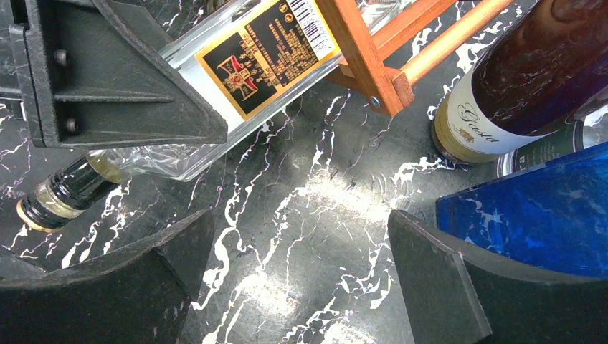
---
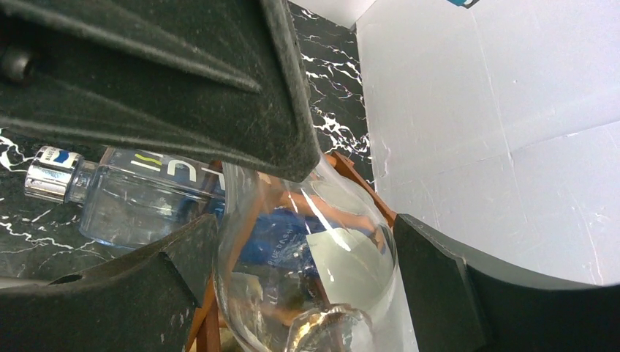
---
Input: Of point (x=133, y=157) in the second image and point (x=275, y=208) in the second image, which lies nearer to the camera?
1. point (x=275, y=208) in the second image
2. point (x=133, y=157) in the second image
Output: 1
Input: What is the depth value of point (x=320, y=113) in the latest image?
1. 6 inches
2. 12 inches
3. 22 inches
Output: 3
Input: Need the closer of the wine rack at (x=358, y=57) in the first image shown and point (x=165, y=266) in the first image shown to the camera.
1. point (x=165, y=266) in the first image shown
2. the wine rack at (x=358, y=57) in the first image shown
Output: 1
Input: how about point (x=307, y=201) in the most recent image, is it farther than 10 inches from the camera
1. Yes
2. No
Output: 2
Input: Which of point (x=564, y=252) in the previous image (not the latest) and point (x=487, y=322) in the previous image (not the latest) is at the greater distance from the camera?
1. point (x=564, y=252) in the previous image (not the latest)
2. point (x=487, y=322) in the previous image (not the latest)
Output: 1
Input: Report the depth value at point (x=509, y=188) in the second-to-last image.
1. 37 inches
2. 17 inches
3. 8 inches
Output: 3
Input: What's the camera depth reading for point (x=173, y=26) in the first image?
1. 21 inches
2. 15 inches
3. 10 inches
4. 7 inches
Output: 2
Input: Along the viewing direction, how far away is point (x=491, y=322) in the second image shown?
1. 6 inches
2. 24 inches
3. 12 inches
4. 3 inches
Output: 4
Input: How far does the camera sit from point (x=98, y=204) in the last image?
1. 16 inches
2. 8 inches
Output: 2
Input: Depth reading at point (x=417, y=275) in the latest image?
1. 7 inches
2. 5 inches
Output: 2
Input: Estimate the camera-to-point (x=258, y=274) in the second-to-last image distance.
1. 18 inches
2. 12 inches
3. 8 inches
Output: 2
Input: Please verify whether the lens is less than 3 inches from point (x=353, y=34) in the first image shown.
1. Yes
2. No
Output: 2
